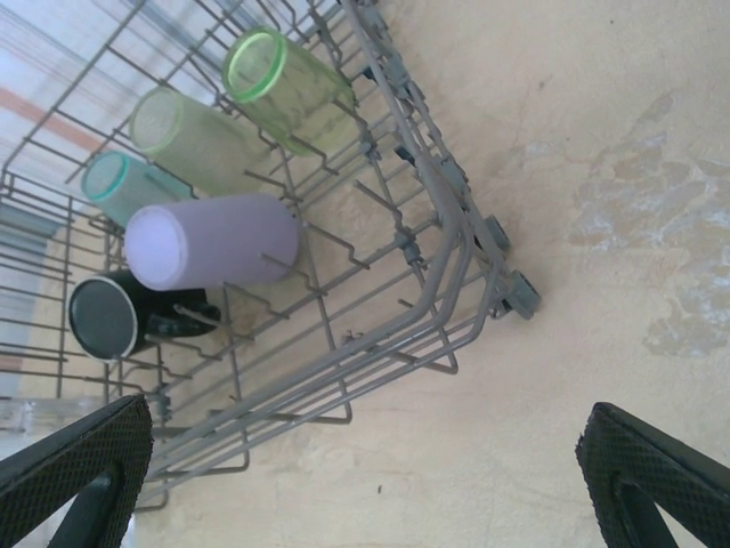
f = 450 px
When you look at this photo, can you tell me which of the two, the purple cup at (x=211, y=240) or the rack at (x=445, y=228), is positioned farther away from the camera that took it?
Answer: The purple cup.
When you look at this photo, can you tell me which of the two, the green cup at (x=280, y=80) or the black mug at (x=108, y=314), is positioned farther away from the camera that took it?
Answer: The black mug.
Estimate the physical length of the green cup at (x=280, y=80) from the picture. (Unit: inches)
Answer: 5 inches.
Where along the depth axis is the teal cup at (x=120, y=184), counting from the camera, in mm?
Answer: 414 millimetres.
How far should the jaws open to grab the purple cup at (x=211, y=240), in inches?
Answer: 3 inches.
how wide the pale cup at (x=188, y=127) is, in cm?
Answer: 7 centimetres.
